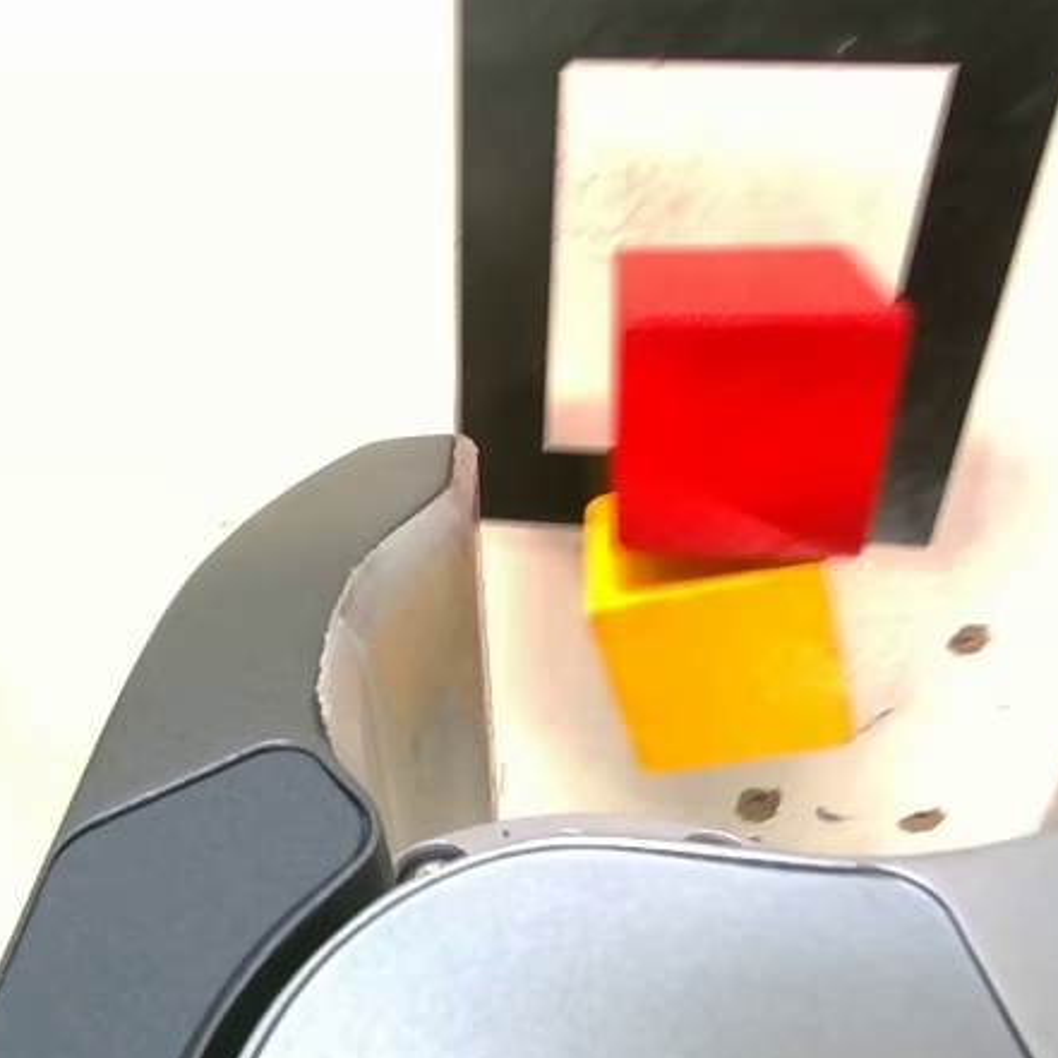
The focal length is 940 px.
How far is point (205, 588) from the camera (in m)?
0.092
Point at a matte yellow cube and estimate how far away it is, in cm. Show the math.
Pixel: (720, 658)
Endpoints: (598, 640), (828, 602)
Size in pixels = sqrt((828 - 598)^2 + (640 - 602)^2) = 233 px
True size ≈ 3.9 cm
Depth = focal length * true size / size in pixels = 940 * 3.9 / 233 = 15.7 cm
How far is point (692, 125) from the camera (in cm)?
15.7
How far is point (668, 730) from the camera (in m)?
0.173
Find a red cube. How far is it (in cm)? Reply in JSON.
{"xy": [764, 353], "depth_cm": 13.6}
